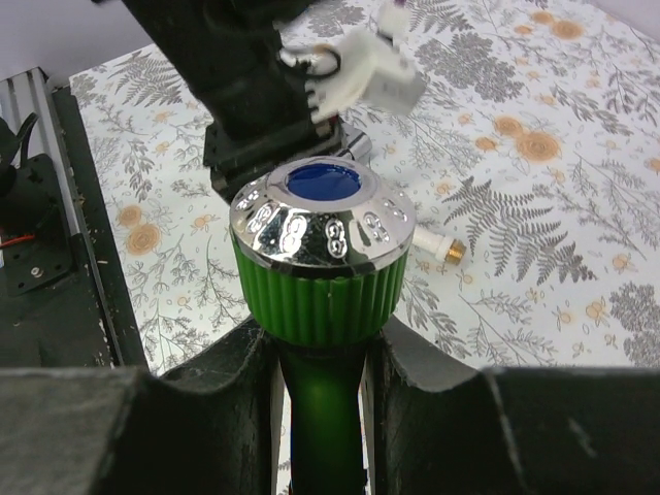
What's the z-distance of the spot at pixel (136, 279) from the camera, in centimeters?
42.0 cm
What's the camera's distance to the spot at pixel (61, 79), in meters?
0.643 m
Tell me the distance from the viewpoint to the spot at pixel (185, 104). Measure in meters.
0.549 m
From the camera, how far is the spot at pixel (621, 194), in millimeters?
408 mm
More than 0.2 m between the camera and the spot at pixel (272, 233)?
no
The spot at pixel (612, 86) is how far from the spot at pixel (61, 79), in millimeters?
792 mm
